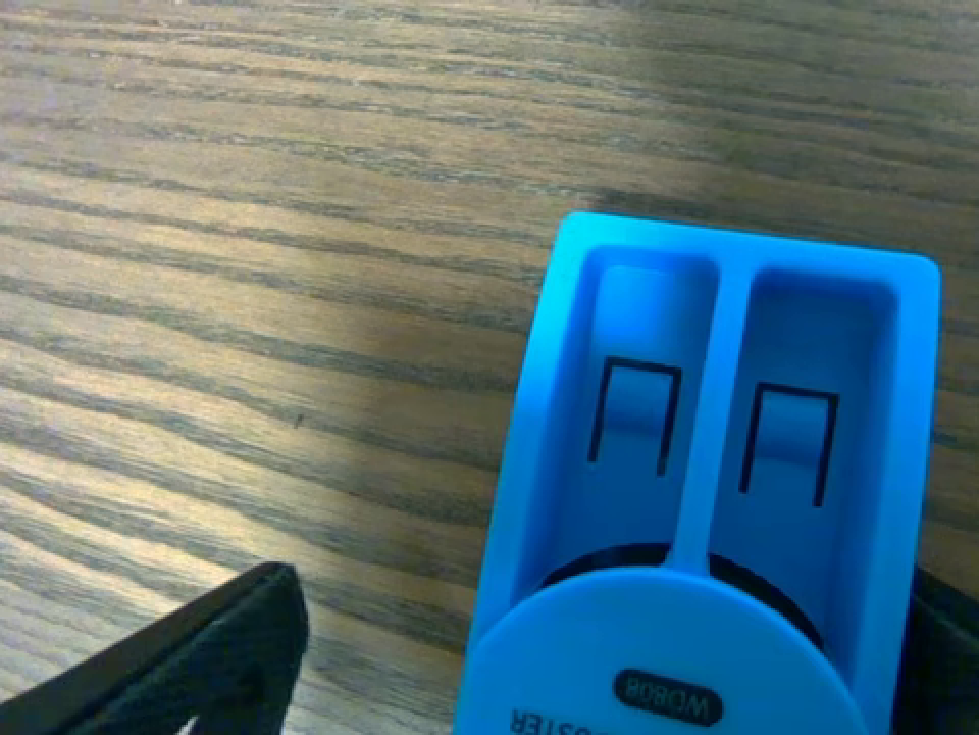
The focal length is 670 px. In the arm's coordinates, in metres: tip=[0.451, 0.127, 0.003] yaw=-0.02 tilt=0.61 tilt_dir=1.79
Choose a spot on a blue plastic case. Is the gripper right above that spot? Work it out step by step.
Blue plastic case: pixel (704, 533)
Going straight down, the gripper lands at: (578, 603)
Error right in the picture ~ 0.018 m
Error up in the picture ~ 0.011 m
Picture right, in the arm's axes = (cos(yaw), sin(yaw)) = (cos(-0.02), sin(-0.02)) = (1.000, -0.020)
Picture up, in the arm's axes = (-sin(yaw), cos(yaw)) = (0.020, 1.000)
Move = error right * picture right + error up * picture up = 0.018 * (1.000, -0.020) + 0.011 * (0.020, 1.000) = (0.018, 0.011) m
Target = tip + move = (0.451, 0.127) + (0.018, 0.011) = (0.469, 0.138) m
Length of the move = sqrt(0.018**2 + 0.011**2) = 0.021 m
Lined up (within 0.02 m)? 0.021 >= 0.02, so no
